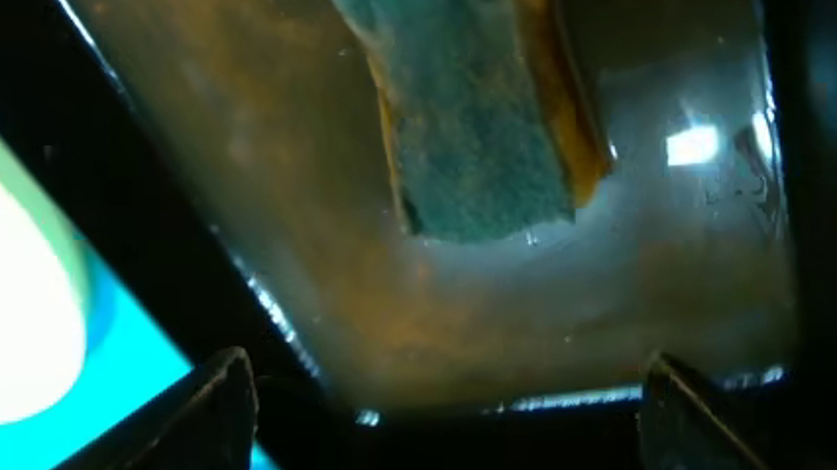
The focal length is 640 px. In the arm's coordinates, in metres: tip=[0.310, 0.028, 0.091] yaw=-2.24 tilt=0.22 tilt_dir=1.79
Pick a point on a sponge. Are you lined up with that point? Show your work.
Sponge: at (452, 56)
Spot straight below the gripper: (488, 123)
Offset right in the image ≈ -0.009 m
Offset up in the image ≈ 0.017 m
Image right, in the arm's axes = (cos(yaw), sin(yaw)) = (cos(-2.24), sin(-2.24)) = (-0.620, -0.784)
Image up, in the arm's axes = (-sin(yaw), cos(yaw)) = (0.784, -0.620)
Move = offset right · image right + offset up · image up = -0.009 · (-0.620, -0.784) + 0.017 · (0.784, -0.620) = (0.019, -0.003) m
Goal = tip + move = (0.310, 0.028) + (0.019, -0.003) = (0.329, 0.025) m
Distance to move = √(0.019² + (-0.003)²) = 0.019 m
Lined up (within 0.02 m)? 0.019 < 0.02, so yes
